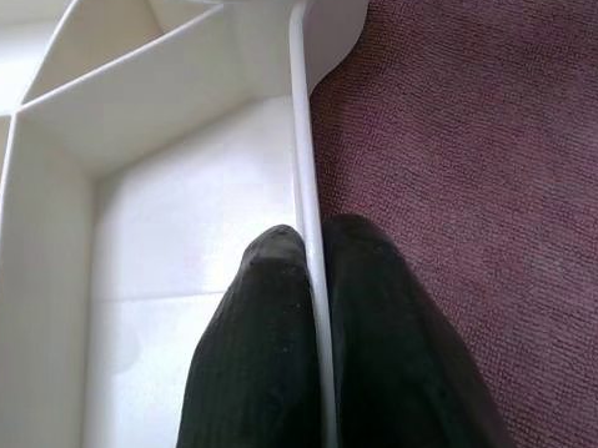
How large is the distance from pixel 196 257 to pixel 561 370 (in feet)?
0.291

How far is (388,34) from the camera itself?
0.489ft

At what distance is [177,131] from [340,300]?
0.088 m

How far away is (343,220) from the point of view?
3.52 inches

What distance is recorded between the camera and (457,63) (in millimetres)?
144

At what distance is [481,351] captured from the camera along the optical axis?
119 millimetres

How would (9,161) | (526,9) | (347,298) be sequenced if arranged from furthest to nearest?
(526,9) → (9,161) → (347,298)

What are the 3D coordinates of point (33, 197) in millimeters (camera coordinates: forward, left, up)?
(120, 65, 6)

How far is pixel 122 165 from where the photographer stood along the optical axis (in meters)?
0.143

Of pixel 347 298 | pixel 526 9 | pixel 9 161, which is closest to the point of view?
pixel 347 298

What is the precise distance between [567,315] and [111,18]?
0.137m

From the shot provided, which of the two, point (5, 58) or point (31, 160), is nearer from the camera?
point (31, 160)

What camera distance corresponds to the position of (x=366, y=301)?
0.218 feet

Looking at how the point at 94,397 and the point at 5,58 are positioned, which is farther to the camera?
the point at 5,58

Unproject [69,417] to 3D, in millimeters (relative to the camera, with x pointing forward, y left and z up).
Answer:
(119, 55, -46)

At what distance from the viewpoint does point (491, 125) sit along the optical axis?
13.7 cm

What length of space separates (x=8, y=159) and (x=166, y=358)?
0.061 meters

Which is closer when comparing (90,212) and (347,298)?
(347,298)

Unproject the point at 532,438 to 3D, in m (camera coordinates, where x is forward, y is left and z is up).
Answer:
(0.112, -0.049, -0.045)

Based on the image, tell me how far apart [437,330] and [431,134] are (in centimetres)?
8.5

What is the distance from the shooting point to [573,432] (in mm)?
112

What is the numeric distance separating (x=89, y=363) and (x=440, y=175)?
0.103m

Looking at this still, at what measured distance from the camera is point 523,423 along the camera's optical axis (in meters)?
0.113
